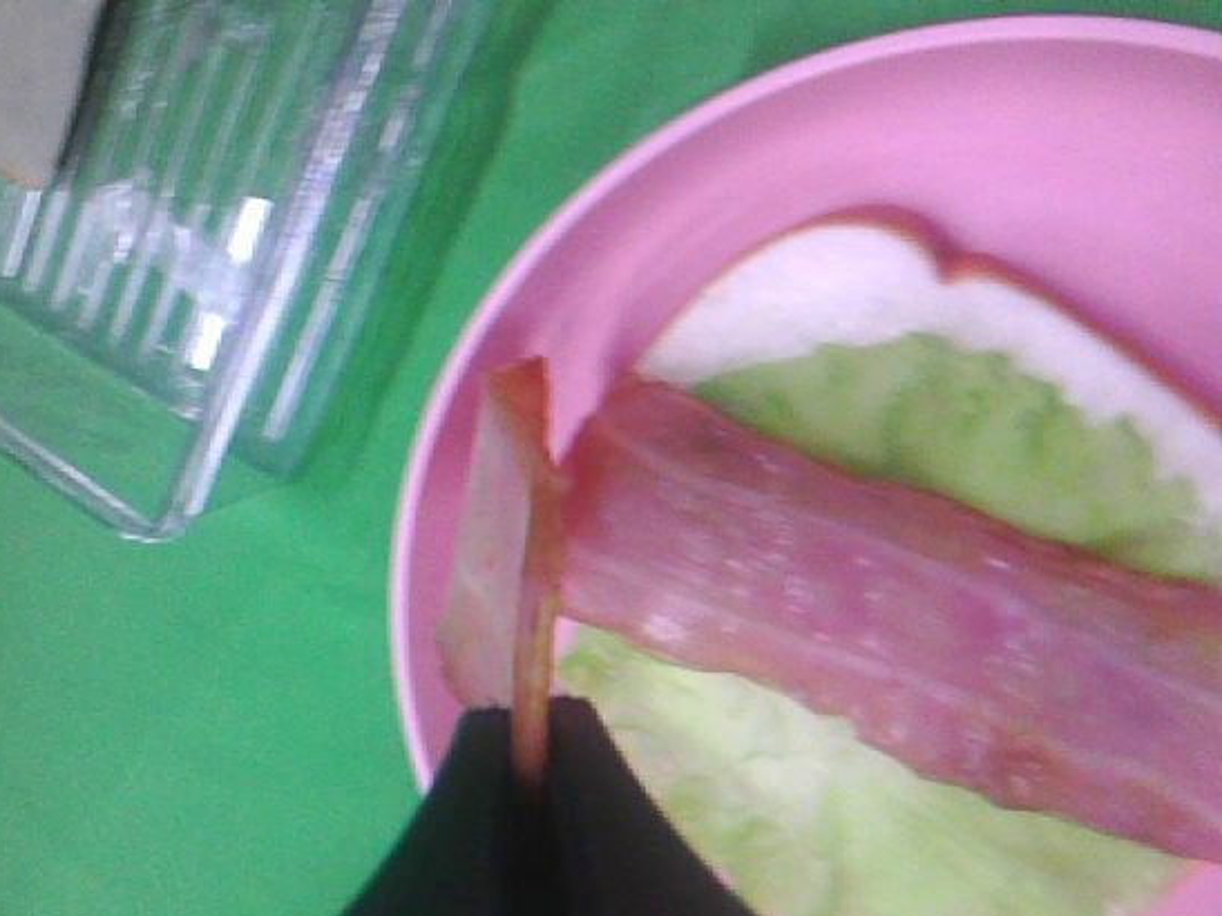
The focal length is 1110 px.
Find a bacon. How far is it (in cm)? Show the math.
Pixel: (1039, 675)
Opposite edges: (863, 739), (951, 504)
Apparent span = √((951 − 863)² + (739 − 504)²) = 251 px
Physical span ≈ 4.4 cm
Distance from the camera = focal length × physical span / apparent span = 1110 × 4.4 / 251 = 19.5 cm
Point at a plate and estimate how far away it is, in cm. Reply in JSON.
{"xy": [1055, 144], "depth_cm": 19.2}
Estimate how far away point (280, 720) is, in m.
0.291
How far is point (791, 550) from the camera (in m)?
0.197
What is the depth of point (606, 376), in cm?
22.3
